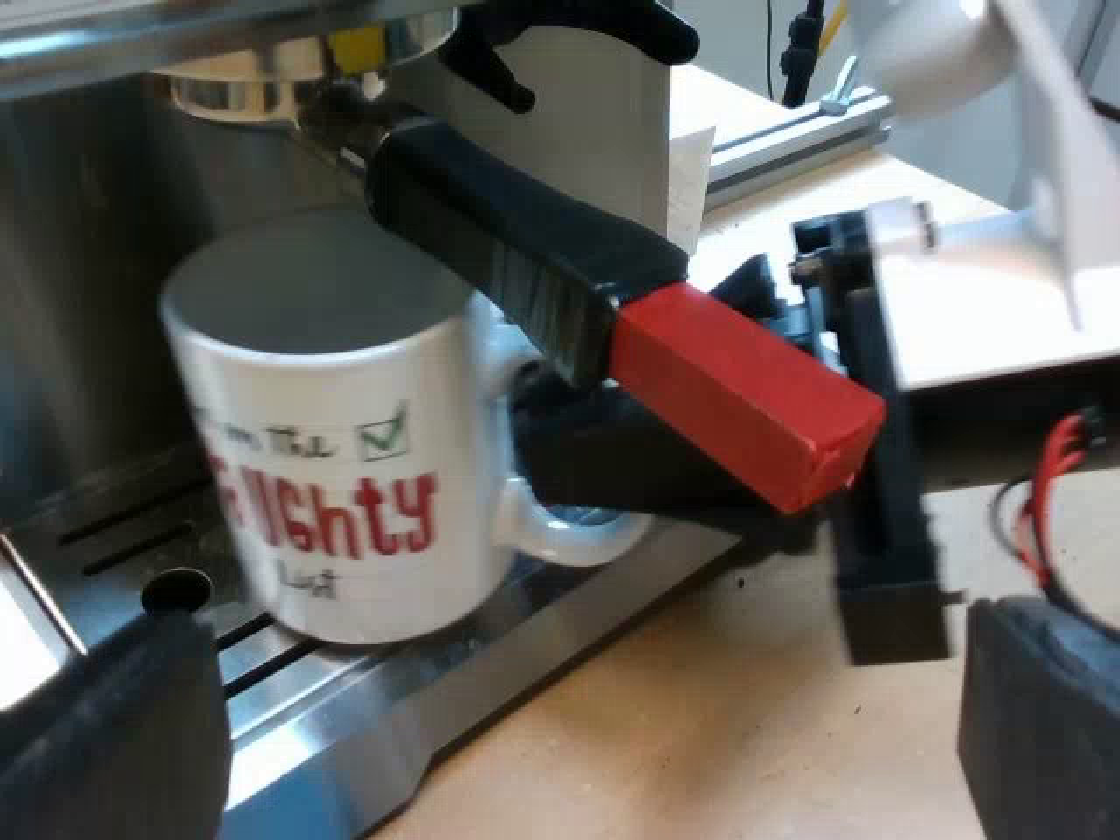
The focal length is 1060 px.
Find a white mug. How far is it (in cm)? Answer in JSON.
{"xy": [333, 473], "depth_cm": 25.3}
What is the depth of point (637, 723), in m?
0.354
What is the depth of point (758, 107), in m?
0.771
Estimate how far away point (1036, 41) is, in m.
0.211
